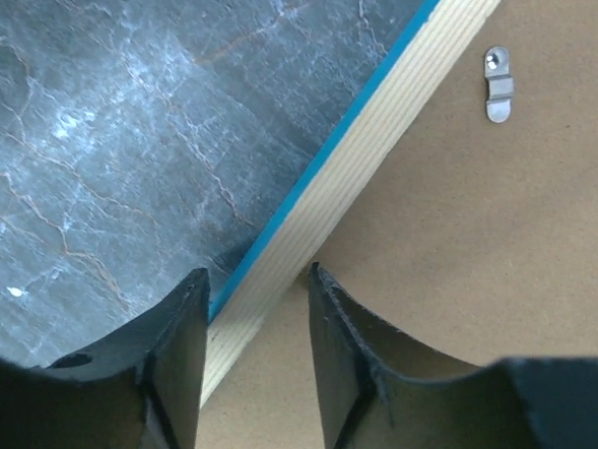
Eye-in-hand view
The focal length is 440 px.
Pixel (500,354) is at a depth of 17cm.
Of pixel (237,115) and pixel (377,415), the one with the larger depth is pixel (237,115).
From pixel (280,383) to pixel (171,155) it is 9cm.
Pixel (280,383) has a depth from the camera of 16cm.
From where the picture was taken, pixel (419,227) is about 15cm away.
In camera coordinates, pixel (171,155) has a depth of 15cm.
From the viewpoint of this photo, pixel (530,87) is 15cm away.
